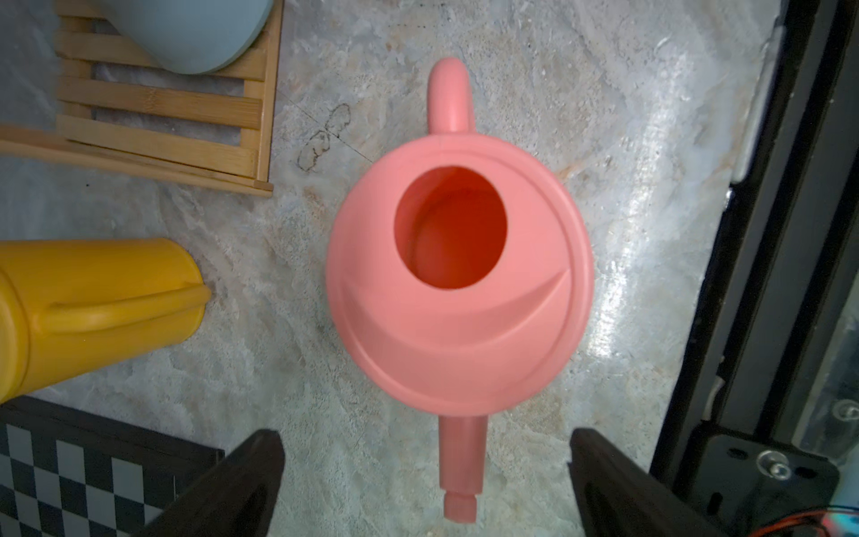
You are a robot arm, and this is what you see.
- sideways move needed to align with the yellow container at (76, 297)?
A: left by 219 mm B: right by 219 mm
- A
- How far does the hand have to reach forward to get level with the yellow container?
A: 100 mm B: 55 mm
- A
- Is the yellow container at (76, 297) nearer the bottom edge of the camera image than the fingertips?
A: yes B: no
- B
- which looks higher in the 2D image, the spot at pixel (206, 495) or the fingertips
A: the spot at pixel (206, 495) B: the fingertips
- B
